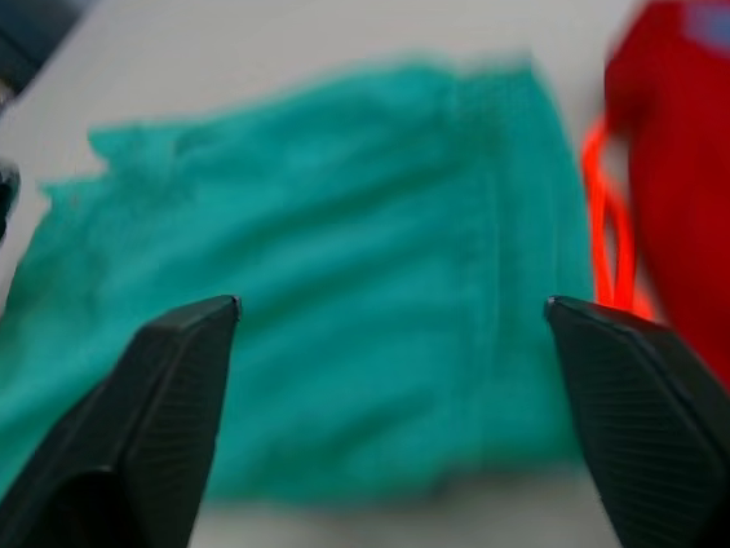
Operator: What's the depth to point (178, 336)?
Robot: about 0.071m
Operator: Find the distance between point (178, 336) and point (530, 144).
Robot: about 0.135m
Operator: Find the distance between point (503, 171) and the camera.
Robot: about 0.166m
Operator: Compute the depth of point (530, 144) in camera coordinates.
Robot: about 0.166m
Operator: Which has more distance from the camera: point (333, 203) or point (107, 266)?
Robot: point (107, 266)
